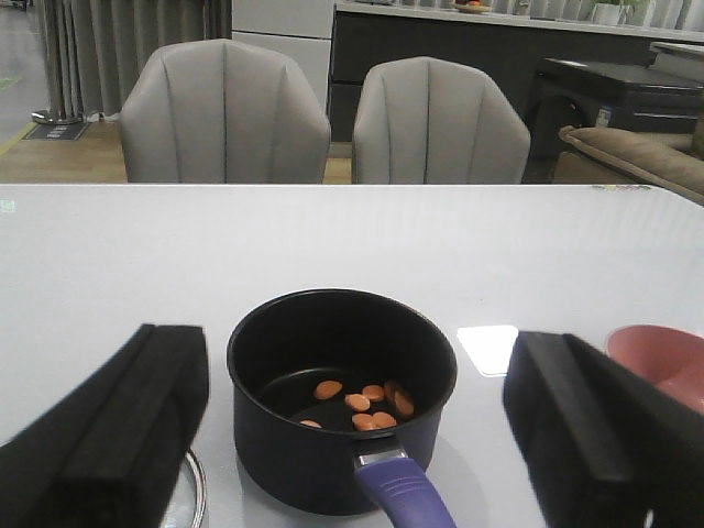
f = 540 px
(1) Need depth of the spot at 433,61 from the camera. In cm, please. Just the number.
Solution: 142.2
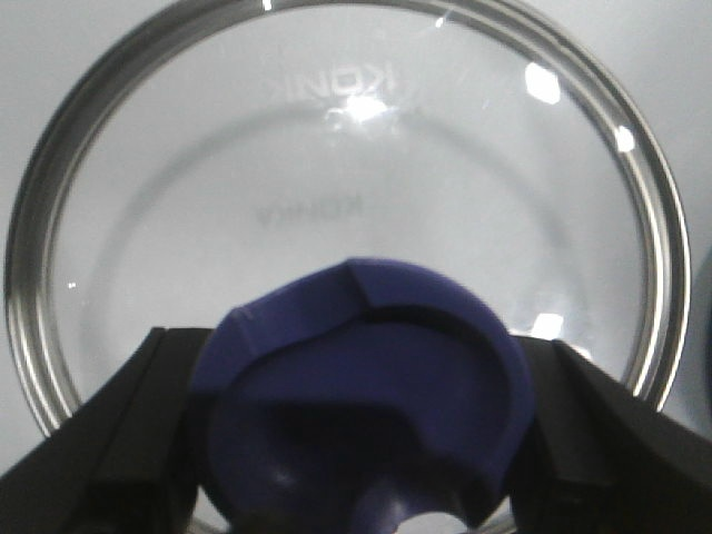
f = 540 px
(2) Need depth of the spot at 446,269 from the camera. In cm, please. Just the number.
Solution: 17.8
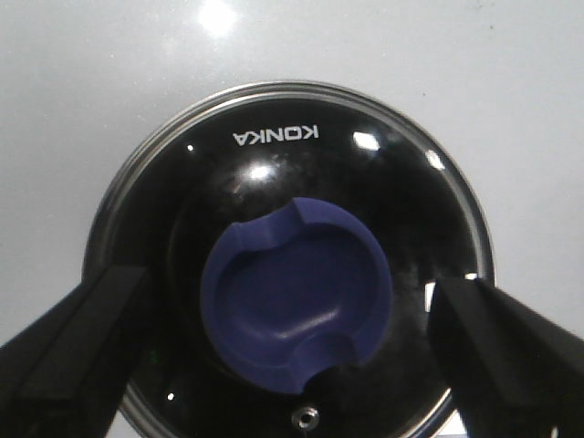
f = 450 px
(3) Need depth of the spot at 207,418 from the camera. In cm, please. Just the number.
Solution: 18.5
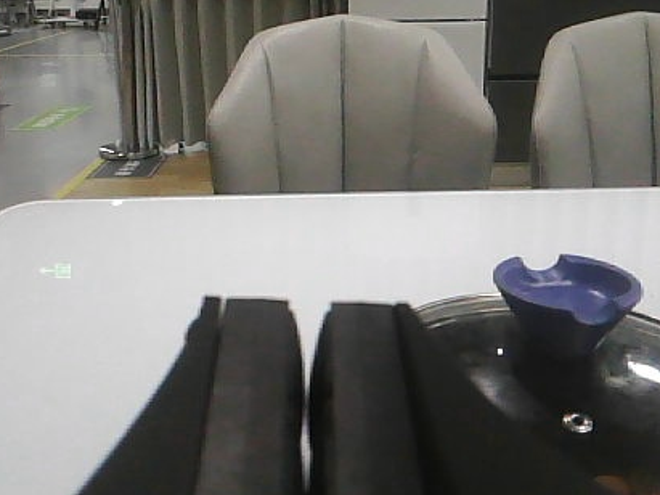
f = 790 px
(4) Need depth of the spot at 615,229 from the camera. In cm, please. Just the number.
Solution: 79.3
